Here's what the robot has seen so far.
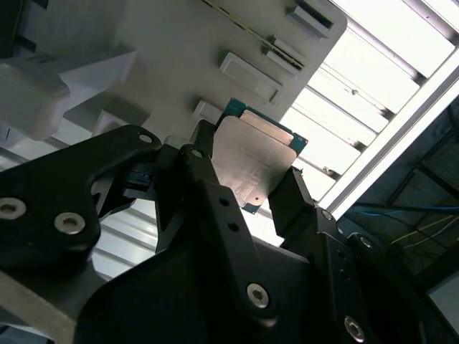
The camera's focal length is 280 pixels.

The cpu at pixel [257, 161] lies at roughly 0.142 m from the camera.
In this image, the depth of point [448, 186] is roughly 1.209 m.
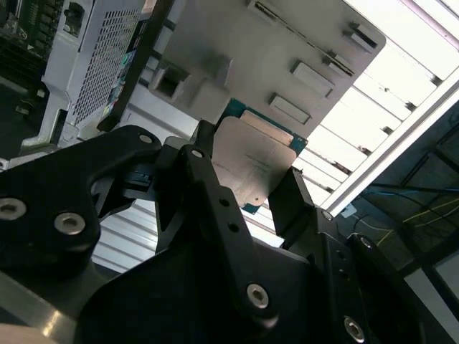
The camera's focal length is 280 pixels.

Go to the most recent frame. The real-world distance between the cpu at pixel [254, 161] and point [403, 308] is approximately 0.084 m.
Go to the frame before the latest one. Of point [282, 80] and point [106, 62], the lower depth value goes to point [106, 62].
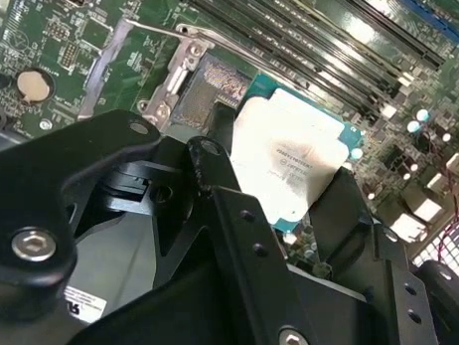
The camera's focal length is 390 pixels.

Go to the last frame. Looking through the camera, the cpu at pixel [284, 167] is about 0.144 m away.
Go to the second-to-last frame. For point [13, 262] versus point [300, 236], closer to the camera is point [13, 262].
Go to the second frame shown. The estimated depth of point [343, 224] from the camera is 1.489 m.
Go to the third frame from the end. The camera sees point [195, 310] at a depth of 0.062 m.
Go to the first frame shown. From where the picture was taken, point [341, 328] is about 0.064 m away.
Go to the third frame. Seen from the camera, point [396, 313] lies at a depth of 0.080 m.
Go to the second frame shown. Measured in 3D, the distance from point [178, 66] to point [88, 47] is 0.159 m.
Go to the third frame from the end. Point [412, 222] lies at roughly 1.306 m from the camera.
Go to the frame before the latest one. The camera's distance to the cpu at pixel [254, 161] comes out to 0.143 m.
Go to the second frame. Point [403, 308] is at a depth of 0.087 m.
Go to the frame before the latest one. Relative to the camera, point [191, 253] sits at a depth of 0.074 m.
